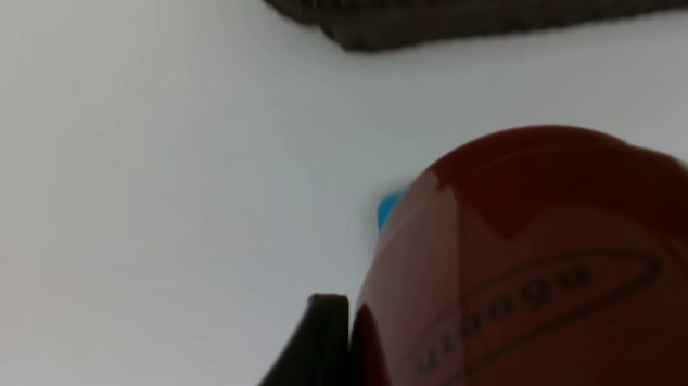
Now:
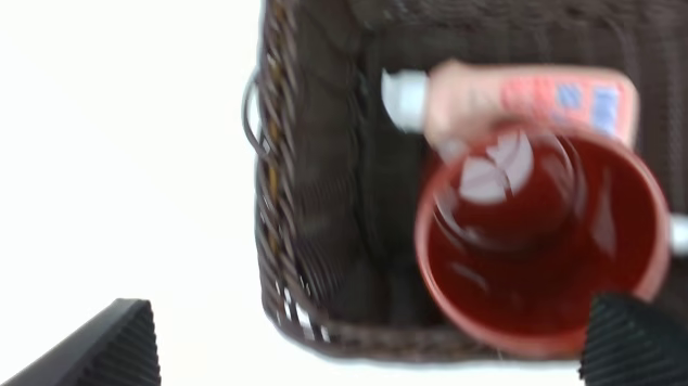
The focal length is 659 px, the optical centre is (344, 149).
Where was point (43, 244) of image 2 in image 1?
[37, 43]
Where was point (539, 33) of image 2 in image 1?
out of view
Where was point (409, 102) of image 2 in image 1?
out of view
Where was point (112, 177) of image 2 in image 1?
out of view
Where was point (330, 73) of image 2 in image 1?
out of view
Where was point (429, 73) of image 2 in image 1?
out of view
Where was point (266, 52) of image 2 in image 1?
out of view
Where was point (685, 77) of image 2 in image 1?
out of view
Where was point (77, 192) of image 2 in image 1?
out of view
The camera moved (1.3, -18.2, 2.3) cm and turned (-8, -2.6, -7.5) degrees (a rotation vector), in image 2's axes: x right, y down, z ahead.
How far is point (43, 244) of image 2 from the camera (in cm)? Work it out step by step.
Same point in image 1: (37, 43)
Lens distortion: small
Corrected for the turn = (37, 43) rotated by (8, 2.6, 7.5) degrees = (85, -89)
Parallax in y = -89 - 244 = -333 px
Pixels from centre = -89 - 149 = -238 px
Depth = (focal length * move down - pixels from centre * move ahead) / parallax = (659 * (-18.2) - (-238) * 2.3) / (-333) = (-11993.8 - (-547.4)) / (-333) = -11446.4 / (-333) = 34.4 cm
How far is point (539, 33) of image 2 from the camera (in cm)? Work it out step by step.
Same point in image 1: out of view, so can't triangulate
Depth by eye: about 33.7 cm
